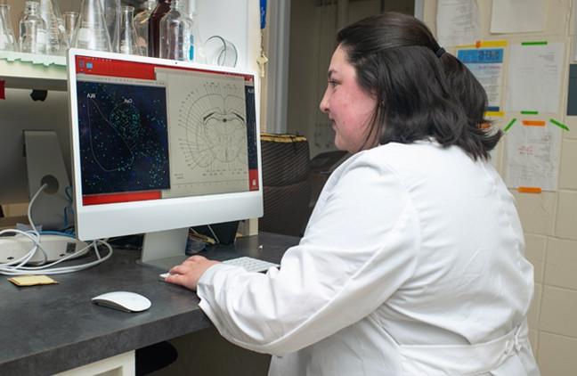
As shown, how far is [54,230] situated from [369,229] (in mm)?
964

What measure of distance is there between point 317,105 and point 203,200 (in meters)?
3.90

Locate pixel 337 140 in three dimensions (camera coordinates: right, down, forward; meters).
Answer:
(0.10, -0.10, 1.14)

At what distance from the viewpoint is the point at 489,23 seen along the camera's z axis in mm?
2250

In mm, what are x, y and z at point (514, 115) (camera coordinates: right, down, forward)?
(906, -291, 2221)

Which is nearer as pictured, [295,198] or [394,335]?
[394,335]

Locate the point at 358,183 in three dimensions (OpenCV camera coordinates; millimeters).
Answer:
(114, -8, 906)

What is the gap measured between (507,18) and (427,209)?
5.34 ft

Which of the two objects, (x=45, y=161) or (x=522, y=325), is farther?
(x=45, y=161)

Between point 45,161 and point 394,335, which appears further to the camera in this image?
point 45,161

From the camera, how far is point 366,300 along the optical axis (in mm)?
870

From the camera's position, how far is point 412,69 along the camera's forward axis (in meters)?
1.02

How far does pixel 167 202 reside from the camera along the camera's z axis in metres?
1.27

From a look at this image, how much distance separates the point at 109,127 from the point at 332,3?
420cm

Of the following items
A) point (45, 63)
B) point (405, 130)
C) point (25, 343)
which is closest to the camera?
point (25, 343)

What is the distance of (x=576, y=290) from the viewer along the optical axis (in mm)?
2105

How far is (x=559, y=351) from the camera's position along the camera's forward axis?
215 cm

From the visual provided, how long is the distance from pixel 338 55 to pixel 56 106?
2.85 feet

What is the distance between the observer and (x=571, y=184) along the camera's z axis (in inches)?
82.6

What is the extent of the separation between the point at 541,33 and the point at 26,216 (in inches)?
77.2

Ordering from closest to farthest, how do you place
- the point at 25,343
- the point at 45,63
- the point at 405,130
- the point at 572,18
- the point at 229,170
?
the point at 25,343, the point at 405,130, the point at 45,63, the point at 229,170, the point at 572,18

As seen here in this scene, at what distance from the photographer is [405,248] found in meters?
0.85

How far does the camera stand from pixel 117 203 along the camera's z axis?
117cm
